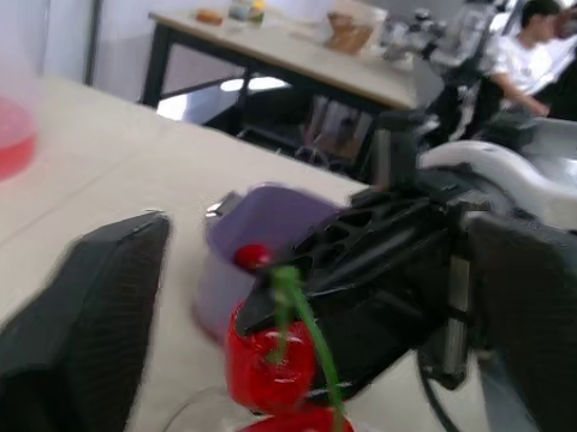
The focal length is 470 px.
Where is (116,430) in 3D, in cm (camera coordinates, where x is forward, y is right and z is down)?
(7.3, -2.7, 3.3)

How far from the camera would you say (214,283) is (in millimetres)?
304

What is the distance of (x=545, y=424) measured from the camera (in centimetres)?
7.9

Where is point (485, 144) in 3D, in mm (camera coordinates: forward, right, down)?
(163, 68, -25)

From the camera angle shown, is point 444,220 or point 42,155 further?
point 42,155

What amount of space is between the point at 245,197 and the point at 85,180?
0.195m

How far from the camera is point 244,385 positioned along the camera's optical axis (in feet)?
0.337

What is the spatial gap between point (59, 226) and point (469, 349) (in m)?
0.358

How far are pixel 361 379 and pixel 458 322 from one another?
0.034 metres

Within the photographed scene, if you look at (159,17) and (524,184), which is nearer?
(524,184)

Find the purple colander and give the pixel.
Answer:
(275, 219)

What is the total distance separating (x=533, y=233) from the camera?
8.0 centimetres

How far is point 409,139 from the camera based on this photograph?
15.7 cm

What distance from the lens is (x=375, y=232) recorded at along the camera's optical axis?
13.5cm

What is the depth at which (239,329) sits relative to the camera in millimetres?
107

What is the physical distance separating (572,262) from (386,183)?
8.8 cm

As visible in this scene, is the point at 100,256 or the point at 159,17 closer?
the point at 100,256

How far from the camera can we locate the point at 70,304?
62mm
